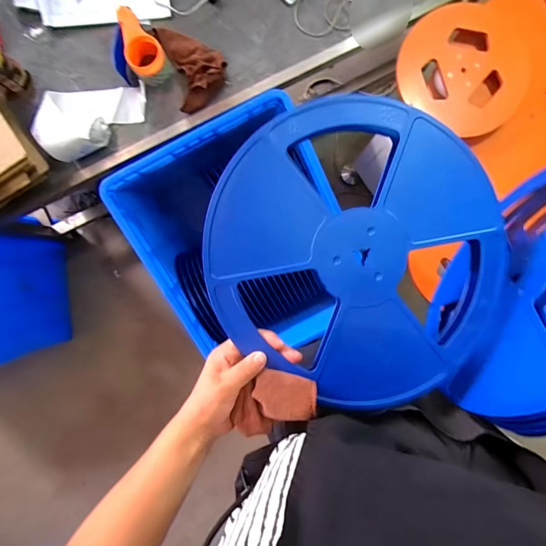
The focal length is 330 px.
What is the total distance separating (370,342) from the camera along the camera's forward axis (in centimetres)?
34.5

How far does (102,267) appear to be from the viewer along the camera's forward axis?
49.73 inches

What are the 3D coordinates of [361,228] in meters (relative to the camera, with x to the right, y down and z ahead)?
(0.092, -0.047, 0.340)

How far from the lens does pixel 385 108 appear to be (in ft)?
1.131

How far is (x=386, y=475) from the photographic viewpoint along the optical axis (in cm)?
22.4

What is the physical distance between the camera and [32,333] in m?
1.091

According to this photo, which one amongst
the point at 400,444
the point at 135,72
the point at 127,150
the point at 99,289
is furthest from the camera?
the point at 99,289

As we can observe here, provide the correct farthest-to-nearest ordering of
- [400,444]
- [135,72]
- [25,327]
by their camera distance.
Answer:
[25,327] > [135,72] > [400,444]

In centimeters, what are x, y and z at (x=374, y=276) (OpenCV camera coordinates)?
(10.7, 0.3, 34.4)

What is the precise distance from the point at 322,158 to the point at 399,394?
0.995 metres

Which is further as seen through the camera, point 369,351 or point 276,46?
point 276,46

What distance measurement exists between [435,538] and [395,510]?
24 millimetres

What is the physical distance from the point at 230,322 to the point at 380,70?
3.860ft

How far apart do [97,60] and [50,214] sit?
58.1cm

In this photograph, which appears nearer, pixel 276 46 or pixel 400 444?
pixel 400 444

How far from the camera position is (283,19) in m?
0.771

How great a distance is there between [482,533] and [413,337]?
0.608ft

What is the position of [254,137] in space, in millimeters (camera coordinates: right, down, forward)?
(-18, -135, 327)

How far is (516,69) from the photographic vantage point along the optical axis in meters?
0.694

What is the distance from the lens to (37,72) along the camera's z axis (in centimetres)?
76.7

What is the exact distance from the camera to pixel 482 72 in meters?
0.694

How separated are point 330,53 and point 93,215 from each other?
92.5 cm

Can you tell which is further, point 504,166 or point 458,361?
point 504,166
